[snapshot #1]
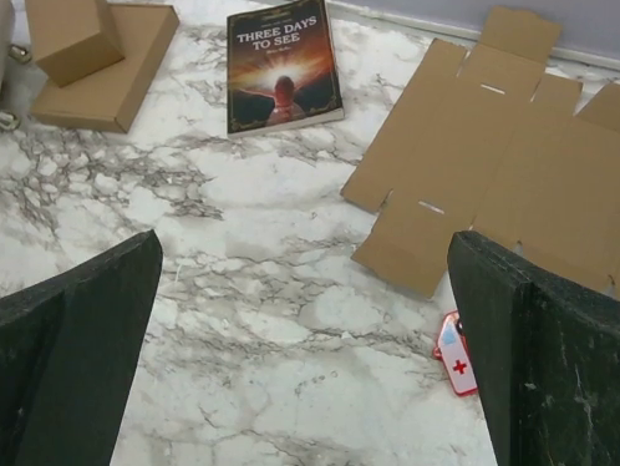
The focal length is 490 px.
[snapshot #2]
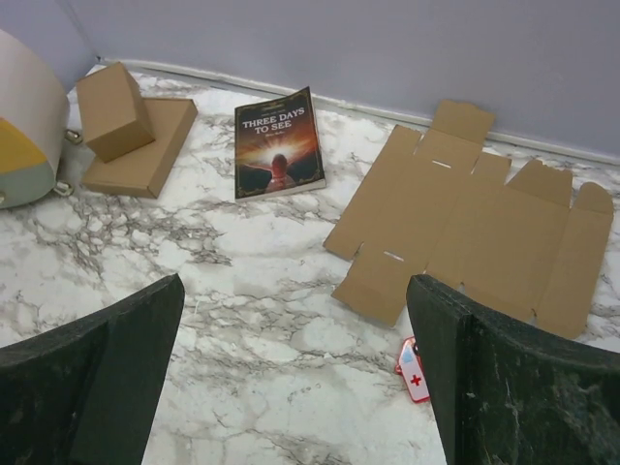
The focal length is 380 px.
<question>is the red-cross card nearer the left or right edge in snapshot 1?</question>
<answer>right</answer>
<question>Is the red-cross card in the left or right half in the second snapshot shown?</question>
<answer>right</answer>
